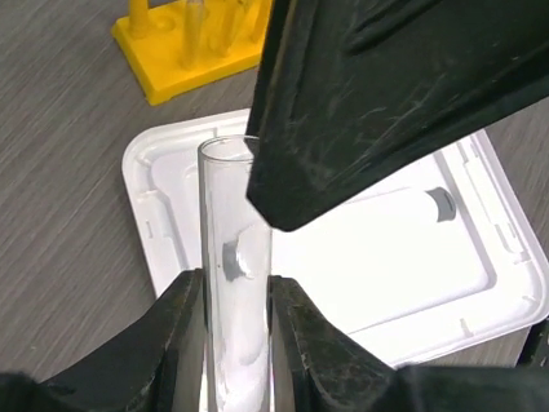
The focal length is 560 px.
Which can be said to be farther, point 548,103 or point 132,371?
point 548,103

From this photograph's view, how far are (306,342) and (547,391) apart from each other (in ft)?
0.20

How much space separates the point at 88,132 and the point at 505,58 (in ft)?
1.21

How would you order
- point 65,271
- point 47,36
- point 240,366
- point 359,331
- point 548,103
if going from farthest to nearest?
point 548,103, point 47,36, point 359,331, point 65,271, point 240,366

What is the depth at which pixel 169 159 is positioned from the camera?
1.363ft

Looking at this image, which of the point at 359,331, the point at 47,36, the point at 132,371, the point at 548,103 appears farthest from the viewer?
the point at 548,103

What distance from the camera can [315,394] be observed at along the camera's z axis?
72mm

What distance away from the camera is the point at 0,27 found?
43.5 cm

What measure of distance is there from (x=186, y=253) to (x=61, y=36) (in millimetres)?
210

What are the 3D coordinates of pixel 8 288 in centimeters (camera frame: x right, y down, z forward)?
(-18.0, 5.6, 36.5)

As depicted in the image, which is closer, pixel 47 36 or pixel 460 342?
pixel 460 342

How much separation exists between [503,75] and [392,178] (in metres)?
0.36

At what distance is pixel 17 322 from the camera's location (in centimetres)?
35.8

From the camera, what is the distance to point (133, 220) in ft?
1.31

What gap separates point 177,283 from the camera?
0.431 ft

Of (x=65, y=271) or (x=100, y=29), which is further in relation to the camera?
(x=100, y=29)

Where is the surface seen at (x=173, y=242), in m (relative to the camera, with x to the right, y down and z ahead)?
(-0.073, 0.026, 0.396)

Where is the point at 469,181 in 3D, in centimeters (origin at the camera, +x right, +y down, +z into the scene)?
(15.9, -2.0, 46.7)

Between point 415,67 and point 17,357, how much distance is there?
0.34 meters

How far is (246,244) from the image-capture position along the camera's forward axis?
12.6 cm

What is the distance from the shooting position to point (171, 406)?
0.09 m

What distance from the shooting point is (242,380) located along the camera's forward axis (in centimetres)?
13.8

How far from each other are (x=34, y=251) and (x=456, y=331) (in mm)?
310
